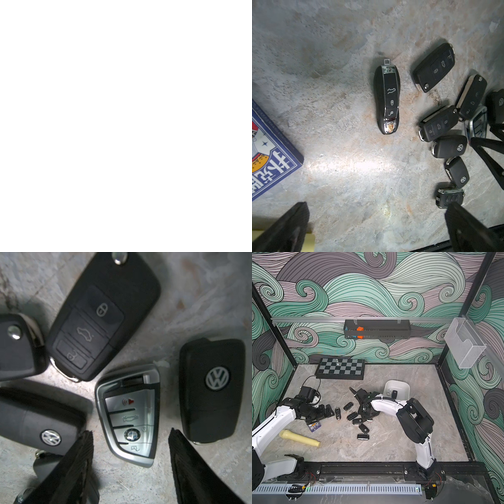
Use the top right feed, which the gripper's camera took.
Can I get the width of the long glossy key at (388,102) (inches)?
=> approx. 1.1 in
